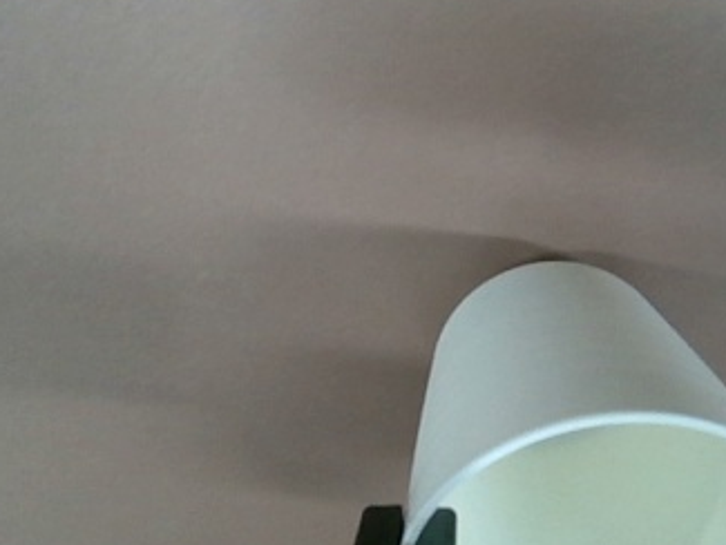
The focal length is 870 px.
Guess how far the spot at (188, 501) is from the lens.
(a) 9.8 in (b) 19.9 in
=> a
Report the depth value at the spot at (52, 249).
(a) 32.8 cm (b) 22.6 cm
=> b
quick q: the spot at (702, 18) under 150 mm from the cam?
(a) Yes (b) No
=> b
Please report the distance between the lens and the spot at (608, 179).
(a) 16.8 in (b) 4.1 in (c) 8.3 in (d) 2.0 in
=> c
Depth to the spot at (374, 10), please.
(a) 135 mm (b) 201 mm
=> b
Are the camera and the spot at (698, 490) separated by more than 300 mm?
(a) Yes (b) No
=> b
